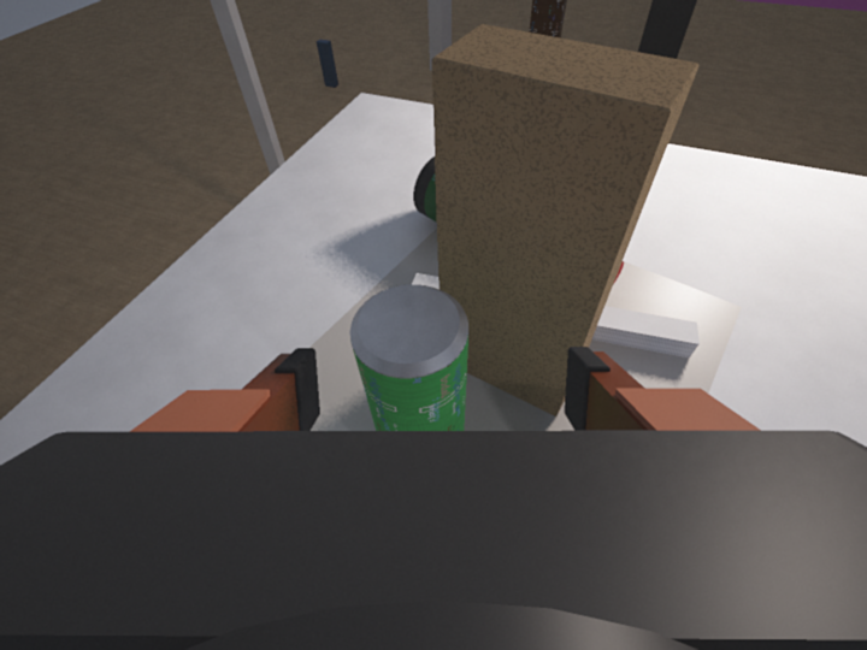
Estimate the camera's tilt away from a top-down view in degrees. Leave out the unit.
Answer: 39
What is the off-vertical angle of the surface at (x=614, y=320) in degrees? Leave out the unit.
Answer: 90
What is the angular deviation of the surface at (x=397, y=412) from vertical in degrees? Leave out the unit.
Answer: 0
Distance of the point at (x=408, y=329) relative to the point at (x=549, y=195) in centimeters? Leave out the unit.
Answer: 8
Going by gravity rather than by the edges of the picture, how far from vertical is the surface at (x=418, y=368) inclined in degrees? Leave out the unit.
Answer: 45
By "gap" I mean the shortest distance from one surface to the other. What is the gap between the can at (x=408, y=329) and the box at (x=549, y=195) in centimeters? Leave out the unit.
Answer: 4
